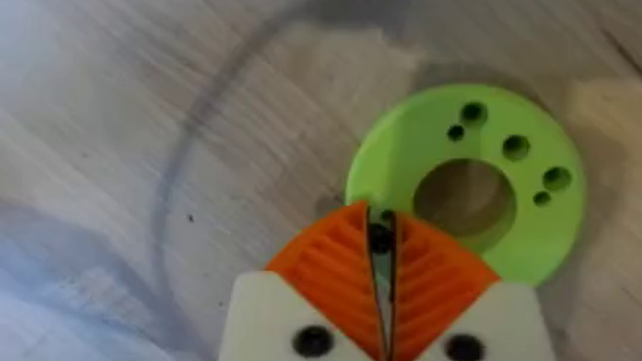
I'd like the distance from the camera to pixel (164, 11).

about 21.5 cm

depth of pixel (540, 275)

about 20.4 cm

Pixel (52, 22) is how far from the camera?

about 22.4 cm

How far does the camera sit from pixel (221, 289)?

about 24.4 cm

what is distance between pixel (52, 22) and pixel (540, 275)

about 21.4 cm

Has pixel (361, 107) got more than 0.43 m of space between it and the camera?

no

